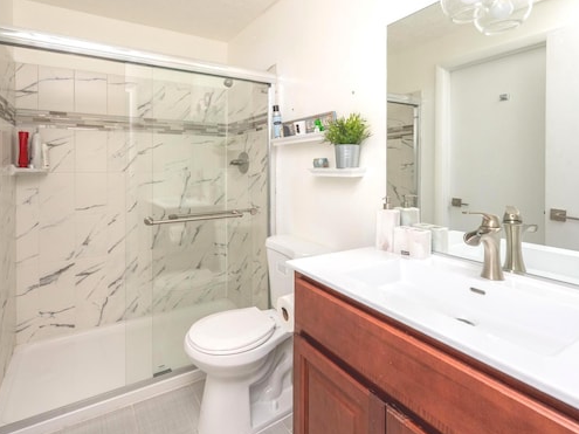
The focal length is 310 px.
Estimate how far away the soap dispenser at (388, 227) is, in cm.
126.4
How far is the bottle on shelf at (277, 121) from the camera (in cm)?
202.5
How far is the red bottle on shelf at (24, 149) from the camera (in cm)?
196.5
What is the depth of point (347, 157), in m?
1.457
